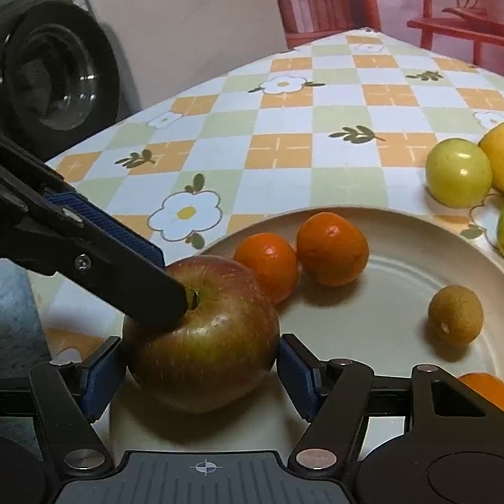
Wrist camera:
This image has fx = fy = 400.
Q1. Let's figure out how wide the small fruit at [331, 248] is. Give it in inches.
A1. 1.5 inches

Q2. Roughly how far is the small fruit at [331, 248] from the beige plate at [370, 321] in the actual scene, in inches?
A2. 1.7 inches

